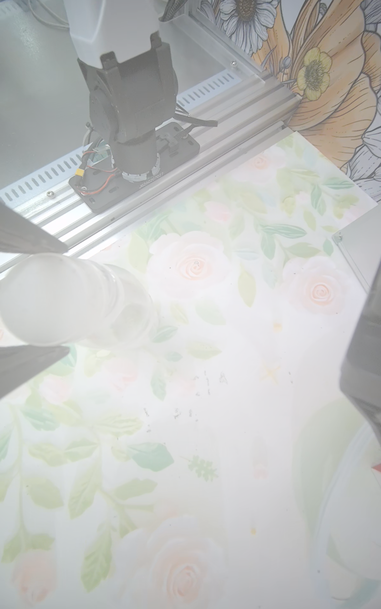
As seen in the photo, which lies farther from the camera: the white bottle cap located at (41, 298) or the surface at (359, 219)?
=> the surface at (359, 219)
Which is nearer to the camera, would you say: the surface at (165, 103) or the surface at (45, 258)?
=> the surface at (45, 258)
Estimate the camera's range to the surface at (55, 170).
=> 34.3 cm
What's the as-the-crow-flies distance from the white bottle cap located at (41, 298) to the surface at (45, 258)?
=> 1.6 cm
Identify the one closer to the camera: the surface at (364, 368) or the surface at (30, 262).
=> the surface at (364, 368)
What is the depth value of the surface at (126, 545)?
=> 24.0 cm
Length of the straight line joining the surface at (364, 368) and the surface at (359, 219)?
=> 30.5 cm
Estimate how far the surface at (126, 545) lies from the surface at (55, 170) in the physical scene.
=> 51.4 cm
